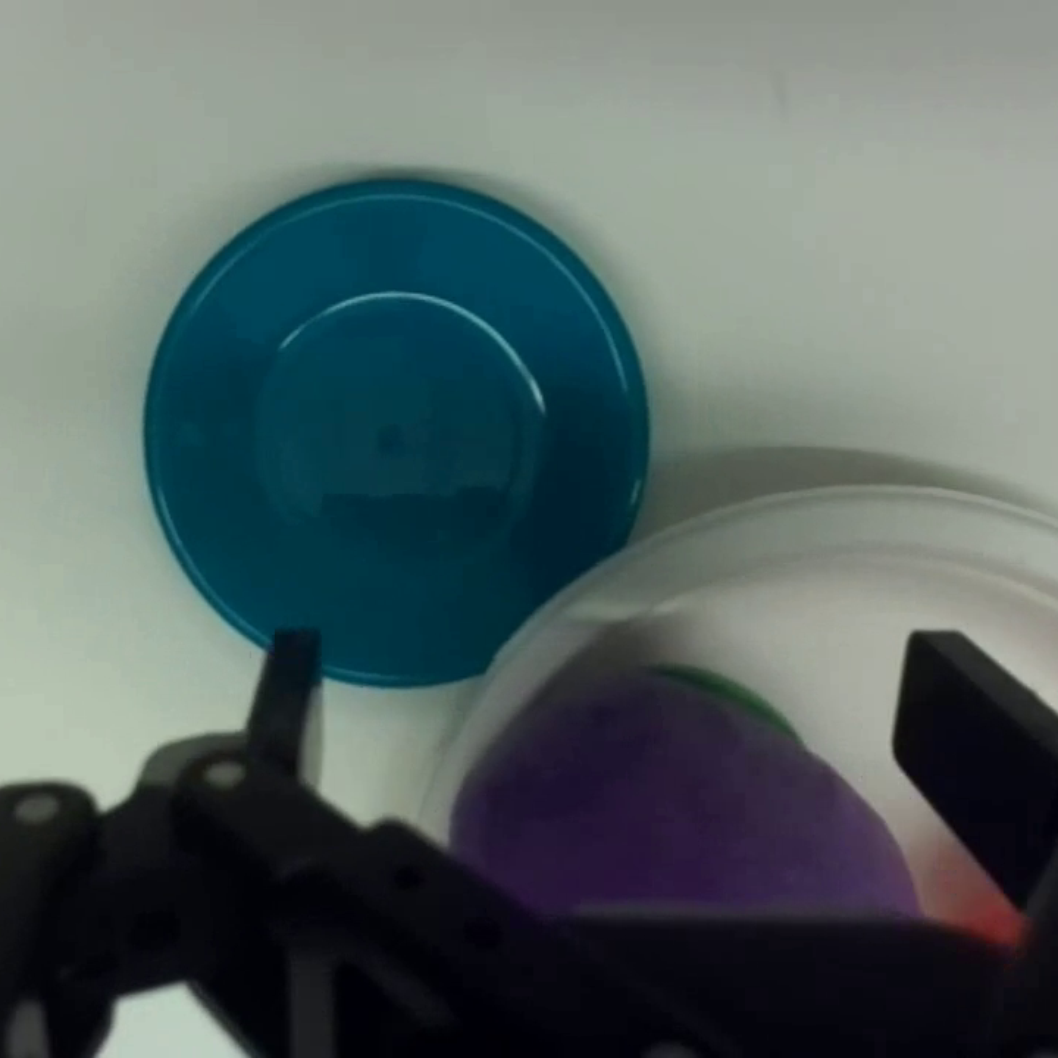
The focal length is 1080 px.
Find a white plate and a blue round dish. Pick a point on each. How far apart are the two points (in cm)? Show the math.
White plate: at (781, 592), depth ~ 21.6 cm
Blue round dish: at (396, 398), depth ~ 21.7 cm
Gap across the image ~ 8.7 cm
Depth gap = 21.7 - 21.6 = 0.1 cm
Distance = sqrt(gap across the image**2 + depth gap**2) = sqrt(8.7**2 + 0.1**2) = 8.7 cm
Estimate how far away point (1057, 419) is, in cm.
21.3
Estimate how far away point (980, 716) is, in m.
0.137
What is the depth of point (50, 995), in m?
0.089
